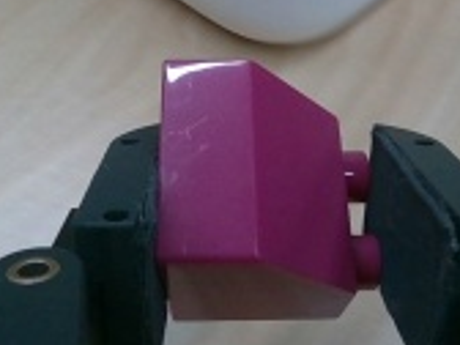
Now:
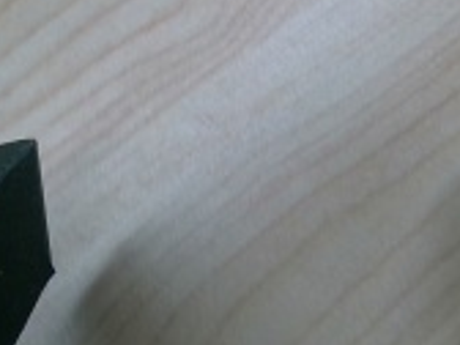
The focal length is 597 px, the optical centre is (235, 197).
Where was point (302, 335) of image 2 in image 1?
out of view
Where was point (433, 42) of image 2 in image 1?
out of view
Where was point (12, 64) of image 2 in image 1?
out of view
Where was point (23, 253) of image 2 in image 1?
on the gripper
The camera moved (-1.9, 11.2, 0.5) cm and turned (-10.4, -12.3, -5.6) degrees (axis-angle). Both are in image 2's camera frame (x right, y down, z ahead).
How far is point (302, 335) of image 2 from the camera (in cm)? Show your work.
In image 1: out of view, so can't triangulate
Depth by eye ~ 10.2 cm
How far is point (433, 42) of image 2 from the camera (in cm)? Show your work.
In image 1: out of view, so can't triangulate
Depth by eye ~ 11.8 cm
